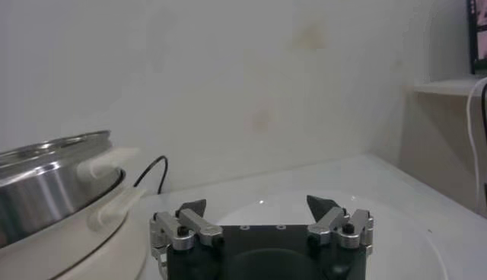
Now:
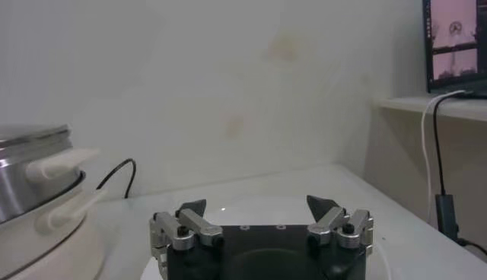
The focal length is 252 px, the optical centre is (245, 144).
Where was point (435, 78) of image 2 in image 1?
[480, 58]
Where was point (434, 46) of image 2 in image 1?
[479, 22]
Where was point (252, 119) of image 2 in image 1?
[280, 111]
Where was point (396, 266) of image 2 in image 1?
[447, 261]
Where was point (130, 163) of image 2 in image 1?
[163, 160]
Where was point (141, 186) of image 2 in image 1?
[172, 182]
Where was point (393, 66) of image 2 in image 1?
[430, 48]
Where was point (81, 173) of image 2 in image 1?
[122, 171]
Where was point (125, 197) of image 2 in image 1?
[158, 193]
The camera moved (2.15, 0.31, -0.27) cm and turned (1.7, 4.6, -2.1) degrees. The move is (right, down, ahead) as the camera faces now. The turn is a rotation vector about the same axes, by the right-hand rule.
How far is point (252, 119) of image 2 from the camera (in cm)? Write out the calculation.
Same point in image 1: (280, 111)
Lens distortion: small
Corrected for the turn = (280, 111) rotated by (-1.7, -4.6, 2.1) degrees = (261, 120)
Shift in x = 261 - 252 = 9 px, too small to triangulate
Depth ~ 65.3 cm
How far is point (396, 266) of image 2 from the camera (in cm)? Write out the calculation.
Same point in image 1: (447, 261)
Lens distortion: small
Corrected for the turn = (447, 261) rotated by (-1.7, -4.6, 2.1) degrees = (414, 270)
Shift in x = 414 - 396 = 18 px
Pixels from centre = 414 - 245 = 169 px
Depth = (focal length * move right - pixels from centre * move ahead) / shift = (252 * 2.15 - 169 * (-0.27)) / 18 = (541.8 - (-45.63)) / 18 = 587.43 / 18 = 32.6 cm
